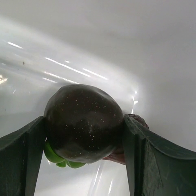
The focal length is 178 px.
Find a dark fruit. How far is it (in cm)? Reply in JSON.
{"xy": [82, 123], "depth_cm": 11.9}
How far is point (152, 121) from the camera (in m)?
0.190
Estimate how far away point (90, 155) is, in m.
0.124
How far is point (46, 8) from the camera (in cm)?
12.9
